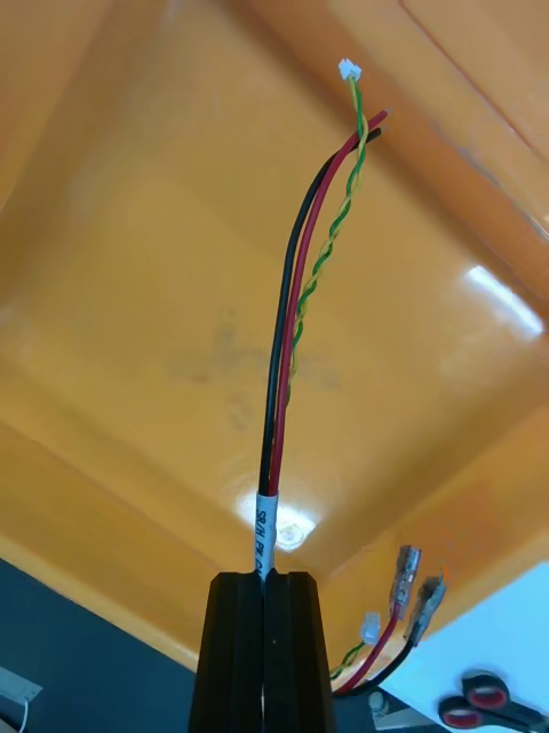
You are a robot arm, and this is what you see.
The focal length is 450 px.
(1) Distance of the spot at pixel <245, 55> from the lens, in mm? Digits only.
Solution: 202
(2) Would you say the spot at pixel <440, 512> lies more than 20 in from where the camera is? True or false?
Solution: false
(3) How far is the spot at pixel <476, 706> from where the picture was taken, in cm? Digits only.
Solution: 35.9
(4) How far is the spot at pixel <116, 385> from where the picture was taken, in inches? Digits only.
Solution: 10.6
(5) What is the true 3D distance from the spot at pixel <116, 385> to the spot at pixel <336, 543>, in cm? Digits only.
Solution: 18.1
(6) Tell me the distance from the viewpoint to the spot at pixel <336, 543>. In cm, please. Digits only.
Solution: 30.9
